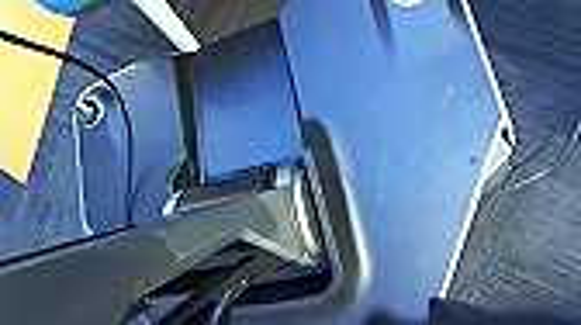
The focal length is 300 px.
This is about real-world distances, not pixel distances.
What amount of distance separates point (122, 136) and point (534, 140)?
72.0cm

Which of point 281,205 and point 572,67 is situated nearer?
point 281,205

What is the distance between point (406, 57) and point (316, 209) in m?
0.218

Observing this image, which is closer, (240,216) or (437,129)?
(240,216)

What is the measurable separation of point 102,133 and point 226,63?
0.797ft

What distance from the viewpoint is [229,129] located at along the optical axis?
18.73 inches

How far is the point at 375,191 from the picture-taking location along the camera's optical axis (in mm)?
369

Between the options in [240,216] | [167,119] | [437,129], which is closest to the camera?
[240,216]

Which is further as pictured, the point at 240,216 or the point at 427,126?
the point at 427,126

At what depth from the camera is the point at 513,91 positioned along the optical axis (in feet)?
1.826

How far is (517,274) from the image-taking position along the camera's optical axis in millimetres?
533

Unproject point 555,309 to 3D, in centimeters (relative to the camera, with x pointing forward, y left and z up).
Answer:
(51.7, -47.2, -25.0)

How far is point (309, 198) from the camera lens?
1.157ft

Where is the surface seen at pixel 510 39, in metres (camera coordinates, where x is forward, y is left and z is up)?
(0.562, -0.428, 0.236)

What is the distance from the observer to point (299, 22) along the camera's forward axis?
42.5 cm

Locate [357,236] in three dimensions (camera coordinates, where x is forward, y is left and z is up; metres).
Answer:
(0.370, -0.093, -0.088)

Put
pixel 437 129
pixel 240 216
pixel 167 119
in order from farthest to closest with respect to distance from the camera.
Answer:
pixel 167 119 > pixel 437 129 > pixel 240 216

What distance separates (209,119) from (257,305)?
11.41 inches

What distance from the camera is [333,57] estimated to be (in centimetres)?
40.3

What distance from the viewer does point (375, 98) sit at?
0.380 m

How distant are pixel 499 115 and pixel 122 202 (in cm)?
54.4

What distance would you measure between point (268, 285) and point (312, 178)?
0.583ft

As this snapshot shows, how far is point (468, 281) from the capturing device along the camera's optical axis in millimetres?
556
